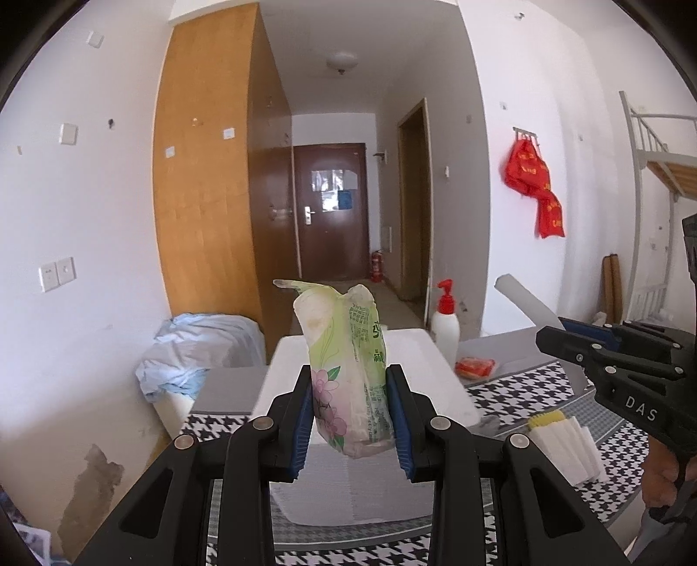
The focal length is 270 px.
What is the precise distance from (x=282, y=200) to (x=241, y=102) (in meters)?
1.405

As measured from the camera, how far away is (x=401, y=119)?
7.544ft

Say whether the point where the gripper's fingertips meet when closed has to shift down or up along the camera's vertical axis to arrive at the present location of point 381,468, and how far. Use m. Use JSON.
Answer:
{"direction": "down", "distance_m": 0.094}

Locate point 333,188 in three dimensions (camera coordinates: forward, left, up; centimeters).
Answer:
(356.1, 24.8, 162.8)

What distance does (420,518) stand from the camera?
0.736ft

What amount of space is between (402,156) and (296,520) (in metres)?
2.935

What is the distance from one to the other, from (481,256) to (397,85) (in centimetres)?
226.3

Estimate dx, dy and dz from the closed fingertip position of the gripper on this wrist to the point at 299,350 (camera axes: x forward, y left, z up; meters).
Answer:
(0.173, 0.059, -0.020)

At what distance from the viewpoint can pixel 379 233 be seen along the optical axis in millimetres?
3850

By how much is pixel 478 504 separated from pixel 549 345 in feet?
0.464

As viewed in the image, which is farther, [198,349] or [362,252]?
[362,252]

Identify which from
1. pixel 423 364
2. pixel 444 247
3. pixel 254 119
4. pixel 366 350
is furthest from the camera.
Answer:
pixel 444 247

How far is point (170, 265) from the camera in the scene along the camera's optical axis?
1.253 m

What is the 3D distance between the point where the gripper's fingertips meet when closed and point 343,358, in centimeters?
3.2

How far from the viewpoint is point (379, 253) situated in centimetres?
379.7

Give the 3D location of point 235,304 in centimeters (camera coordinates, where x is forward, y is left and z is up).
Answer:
(137.7, 63.6, -0.6)

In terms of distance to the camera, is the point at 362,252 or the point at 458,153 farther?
the point at 362,252

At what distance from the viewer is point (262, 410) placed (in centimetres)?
20.1

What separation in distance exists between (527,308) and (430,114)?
7.236 feet

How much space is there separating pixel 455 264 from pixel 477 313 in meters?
0.419

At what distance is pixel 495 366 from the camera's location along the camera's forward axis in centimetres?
47.7

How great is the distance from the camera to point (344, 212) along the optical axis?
3695 mm

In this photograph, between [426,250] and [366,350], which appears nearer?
[366,350]

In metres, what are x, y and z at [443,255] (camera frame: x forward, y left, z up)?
(1.932, -0.703, 0.359)

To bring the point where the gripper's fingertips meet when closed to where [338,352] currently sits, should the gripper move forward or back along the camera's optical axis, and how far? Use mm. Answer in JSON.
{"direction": "back", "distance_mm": 28}

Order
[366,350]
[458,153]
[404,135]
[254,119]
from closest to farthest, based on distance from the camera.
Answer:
[366,350]
[254,119]
[458,153]
[404,135]

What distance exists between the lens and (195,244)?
4.064 feet
